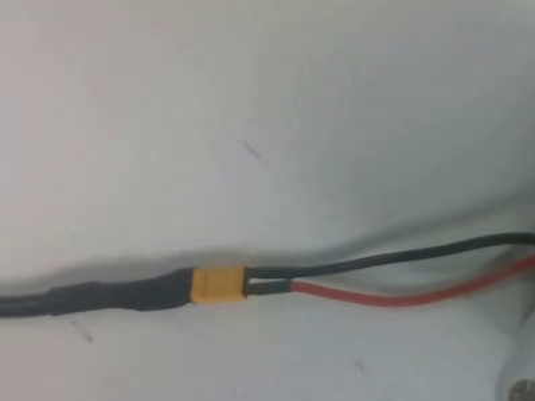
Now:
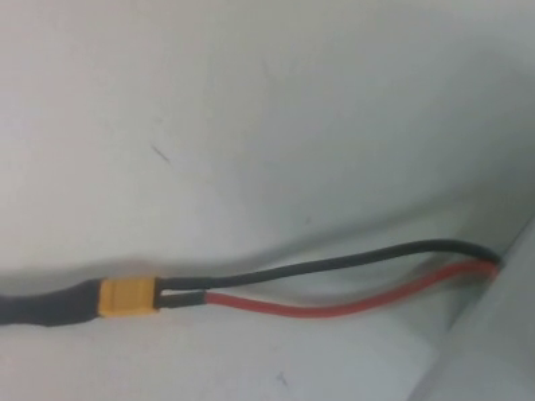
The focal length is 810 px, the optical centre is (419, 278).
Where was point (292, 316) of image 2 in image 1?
[372, 305]
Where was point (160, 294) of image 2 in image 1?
[248, 282]
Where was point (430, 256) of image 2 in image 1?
[508, 248]
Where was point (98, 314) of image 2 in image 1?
[191, 300]
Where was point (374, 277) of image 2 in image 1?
[452, 269]
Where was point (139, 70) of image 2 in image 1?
[234, 71]
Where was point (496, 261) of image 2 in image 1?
out of view
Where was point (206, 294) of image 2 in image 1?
[292, 282]
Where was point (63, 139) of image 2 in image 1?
[161, 135]
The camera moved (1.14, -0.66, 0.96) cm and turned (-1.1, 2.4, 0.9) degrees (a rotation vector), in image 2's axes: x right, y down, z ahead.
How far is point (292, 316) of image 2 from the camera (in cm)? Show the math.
In image 1: (372, 305)
Lens distortion: small
With the camera's turn undone = (372, 305) rotated by (1.1, -2.4, -0.9) degrees = (338, 291)
Shift in x = 338 − 292 = 46 px
Pixels from centre = 338 − 419 = -81 px
Depth = (focal length × move right − pixels from centre × move ahead) / shift = (810 × 1.14 − (-81) × 0.96) / 46 = (923.4 − (-77.76)) / 46 = 1001.16 / 46 = 21.8 cm
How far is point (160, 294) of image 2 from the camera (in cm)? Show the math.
In image 1: (248, 282)
Lens distortion: small
With the camera's turn undone = (248, 282) rotated by (1.1, -2.4, -0.9) degrees = (212, 269)
Shift in x = 212 − 160 = 52 px
Pixels from centre = 212 − 419 = -207 px
Depth = (focal length × move right − pixels from centre × move ahead) / shift = (810 × 1.14 − (-207) × 0.96) / 52 = (923.4 − (-198.72)) / 52 = 1122.12 / 52 = 21.6 cm
